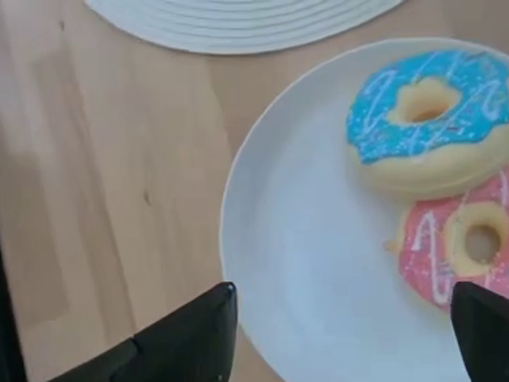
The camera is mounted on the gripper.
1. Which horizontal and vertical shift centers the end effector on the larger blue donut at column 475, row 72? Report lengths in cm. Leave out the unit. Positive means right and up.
[6.0, 5.8]
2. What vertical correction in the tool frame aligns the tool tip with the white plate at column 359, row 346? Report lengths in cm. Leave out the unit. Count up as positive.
-8.0
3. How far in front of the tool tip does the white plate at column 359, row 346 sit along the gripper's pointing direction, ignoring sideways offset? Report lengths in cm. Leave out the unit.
9.6
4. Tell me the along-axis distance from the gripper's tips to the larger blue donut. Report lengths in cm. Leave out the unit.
10.3
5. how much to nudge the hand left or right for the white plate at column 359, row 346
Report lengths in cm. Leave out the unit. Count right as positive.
1.4
